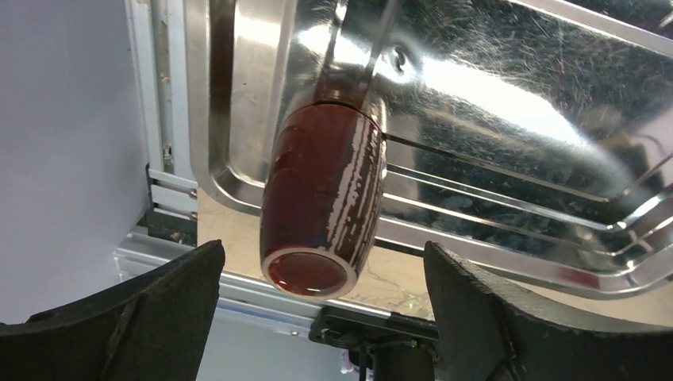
Please provide the x, y, z coordinates, in centimeters, of the red mug in a frame centered at the closed fingertips of the gripper and aligned with the camera (x right, y down, z forward).
Answer: (0.0, -2.5, -0.3)
